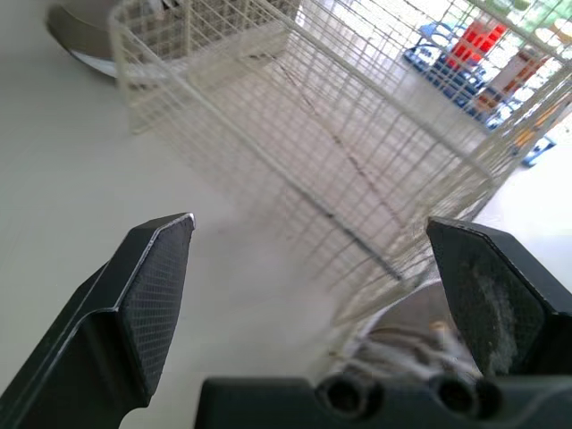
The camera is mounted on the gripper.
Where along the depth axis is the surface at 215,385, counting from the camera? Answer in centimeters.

4.4 cm

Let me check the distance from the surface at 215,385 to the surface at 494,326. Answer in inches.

2.3 in

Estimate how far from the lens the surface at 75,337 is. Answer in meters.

0.055 m

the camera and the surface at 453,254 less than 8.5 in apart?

Yes

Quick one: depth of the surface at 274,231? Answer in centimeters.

28.8 cm

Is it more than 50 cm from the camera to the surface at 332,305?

No

